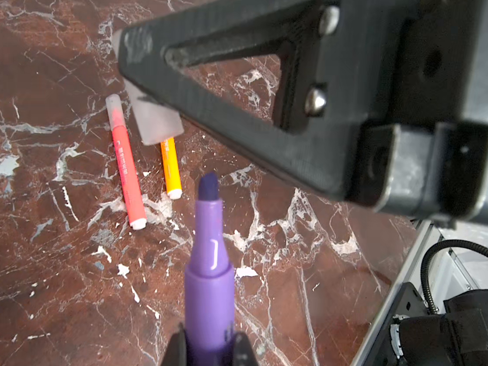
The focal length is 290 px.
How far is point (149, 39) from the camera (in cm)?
9.3
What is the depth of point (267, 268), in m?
0.337
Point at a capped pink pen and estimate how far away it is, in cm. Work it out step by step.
Location: (127, 176)
Endpoints: (111, 95), (139, 229)
Apparent size = sqrt((139 - 111)**2 + (229 - 95)**2) = 137 px
True size ~ 13.6 cm
Distance from the camera = focal length * true size / apparent size = 290 * 13.6 / 137 = 28.8 cm
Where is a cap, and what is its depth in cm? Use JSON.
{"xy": [157, 121], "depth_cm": 10.2}
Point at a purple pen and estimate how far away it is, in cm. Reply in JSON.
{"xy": [209, 285], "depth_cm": 7.7}
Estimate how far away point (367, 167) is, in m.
0.077
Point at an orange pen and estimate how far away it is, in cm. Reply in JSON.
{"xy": [171, 169], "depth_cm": 31.0}
